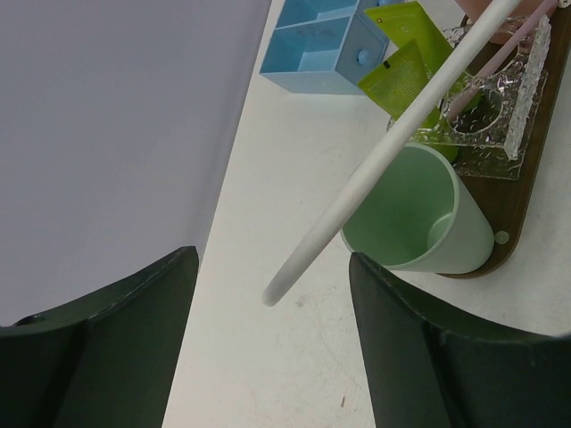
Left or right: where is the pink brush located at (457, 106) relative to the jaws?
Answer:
Hmm, right.
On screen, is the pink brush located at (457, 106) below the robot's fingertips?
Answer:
No.
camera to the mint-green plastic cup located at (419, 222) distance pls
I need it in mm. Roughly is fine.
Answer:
328 millimetres, roughly.
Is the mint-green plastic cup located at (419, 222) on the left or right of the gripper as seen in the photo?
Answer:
Pretty sure it's right.
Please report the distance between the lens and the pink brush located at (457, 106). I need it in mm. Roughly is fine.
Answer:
About 274 millimetres.
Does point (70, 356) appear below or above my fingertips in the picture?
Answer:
Point (70, 356) appears below the fingertips in the picture.
